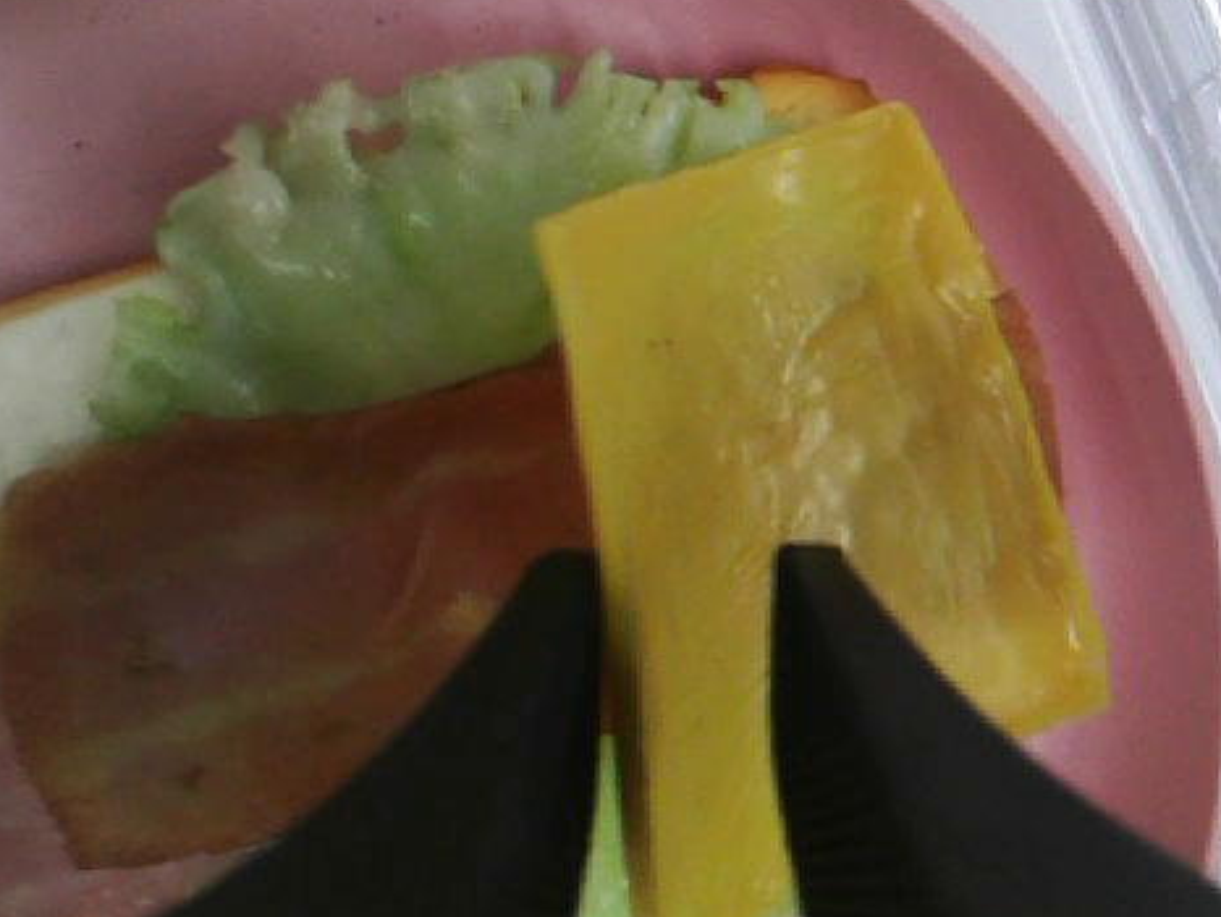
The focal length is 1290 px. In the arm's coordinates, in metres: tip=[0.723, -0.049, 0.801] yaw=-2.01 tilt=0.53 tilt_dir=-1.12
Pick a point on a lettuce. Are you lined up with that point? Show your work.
Lettuce: at (352, 265)
Where the gripper would land: (677, 639)
Error right in the picture ≈ -0.026 m
Error up in the picture ≈ 0.036 m
Picture right, in the arm's axes = (cos(yaw), sin(yaw)) = (cos(-2.01), sin(-2.01)) = (-0.425, -0.905)
Picture up, in the arm's axes = (-sin(yaw), cos(yaw)) = (0.905, -0.425)
Move = error right · picture right + error up · picture up = -0.026 · (-0.425, -0.905) + 0.036 · (0.905, -0.425) = (0.044, 0.008) m
Target = tip + move = (0.723, -0.049) + (0.044, 0.008) = (0.767, -0.041) m
Distance to move = √(0.044² + 0.008²) = 0.045 m
Lined up (within 0.02 m)? 0.045 ≥ 0.02, so no
